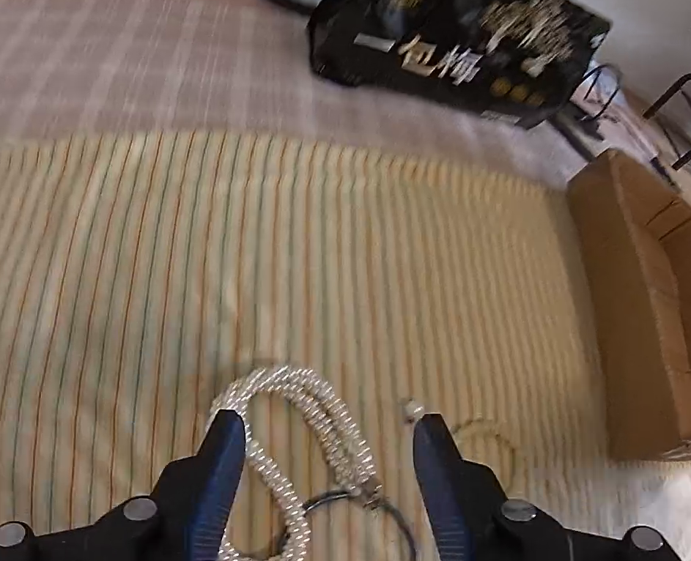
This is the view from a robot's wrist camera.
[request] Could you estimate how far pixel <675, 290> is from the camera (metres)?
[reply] 0.379 metres.
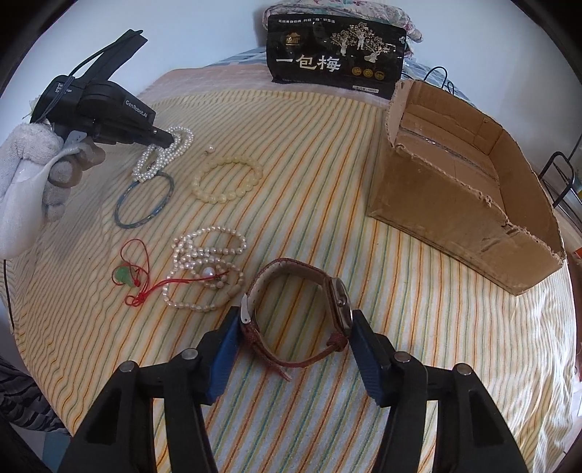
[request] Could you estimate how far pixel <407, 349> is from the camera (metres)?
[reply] 0.108 metres.
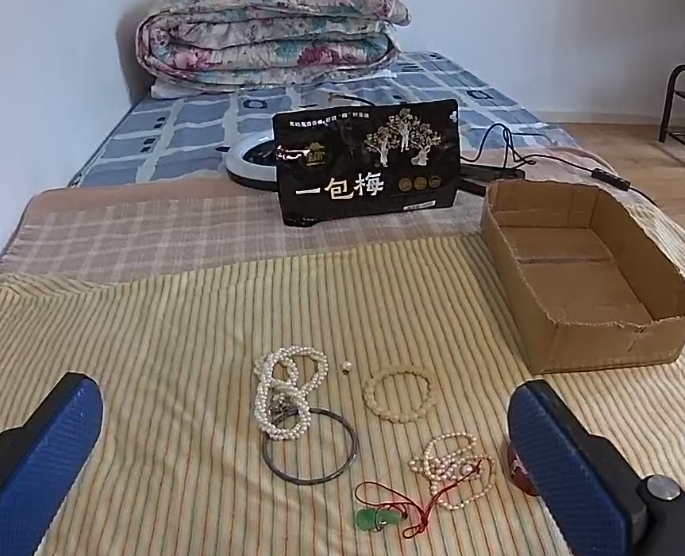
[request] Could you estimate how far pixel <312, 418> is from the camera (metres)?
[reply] 0.370 metres.
